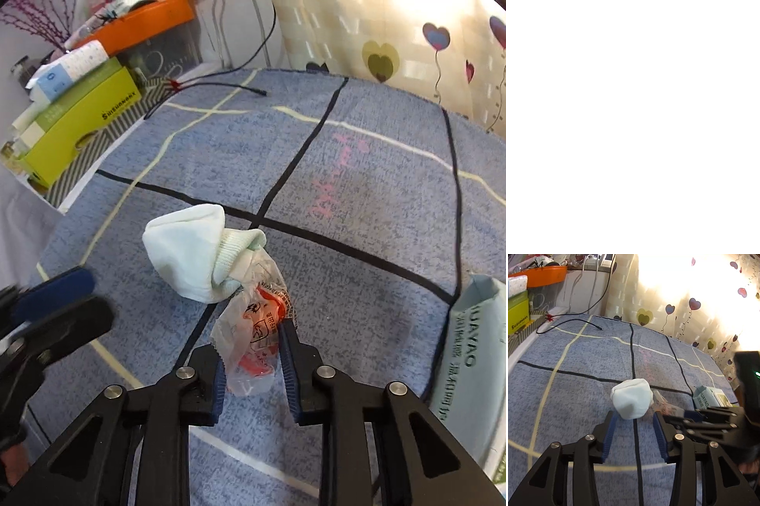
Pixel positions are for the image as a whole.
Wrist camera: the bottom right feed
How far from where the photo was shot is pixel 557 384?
18.2cm

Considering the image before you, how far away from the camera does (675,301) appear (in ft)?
1.358

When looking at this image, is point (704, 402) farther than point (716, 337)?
No

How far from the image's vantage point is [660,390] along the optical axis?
0.260m

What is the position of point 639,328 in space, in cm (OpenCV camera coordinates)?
(2.3, -20.3, 43.7)

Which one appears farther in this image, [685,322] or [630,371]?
[685,322]

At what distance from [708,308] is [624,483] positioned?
0.722 m

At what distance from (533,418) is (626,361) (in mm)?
232

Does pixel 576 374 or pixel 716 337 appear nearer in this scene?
pixel 576 374

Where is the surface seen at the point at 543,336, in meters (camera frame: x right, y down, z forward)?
(-0.246, -0.121, 0.239)

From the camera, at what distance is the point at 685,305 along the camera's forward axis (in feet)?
1.529

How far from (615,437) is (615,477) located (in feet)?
0.210

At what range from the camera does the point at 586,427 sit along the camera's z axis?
159 millimetres

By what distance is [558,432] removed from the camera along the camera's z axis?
13.5cm

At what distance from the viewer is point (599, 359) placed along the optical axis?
258mm

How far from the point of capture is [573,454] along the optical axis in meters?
0.060

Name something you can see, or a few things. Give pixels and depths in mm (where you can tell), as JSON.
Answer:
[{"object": "heart-print curtain", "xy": [692, 312], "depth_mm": 491}, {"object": "orange tub", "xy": [545, 275]}, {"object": "pale rolled sock", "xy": [632, 401], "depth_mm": 171}, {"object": "blue lined cloth", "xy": [576, 374], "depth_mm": 211}, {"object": "black cable", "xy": [575, 319]}]

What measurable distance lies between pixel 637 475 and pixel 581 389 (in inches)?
6.68
